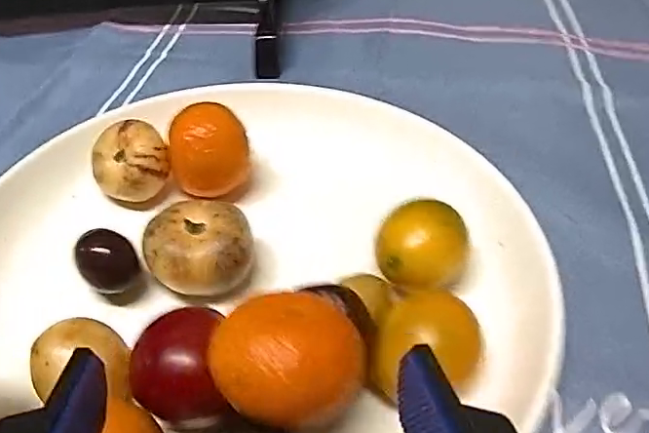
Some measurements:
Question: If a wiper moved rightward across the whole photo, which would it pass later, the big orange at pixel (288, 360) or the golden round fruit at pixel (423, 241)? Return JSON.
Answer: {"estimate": "the golden round fruit"}

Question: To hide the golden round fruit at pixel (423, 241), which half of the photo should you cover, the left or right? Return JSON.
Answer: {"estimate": "right"}

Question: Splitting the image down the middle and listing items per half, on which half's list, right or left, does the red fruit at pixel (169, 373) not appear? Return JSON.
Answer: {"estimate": "right"}

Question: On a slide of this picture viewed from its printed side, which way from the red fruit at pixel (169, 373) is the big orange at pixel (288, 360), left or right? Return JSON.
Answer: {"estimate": "right"}

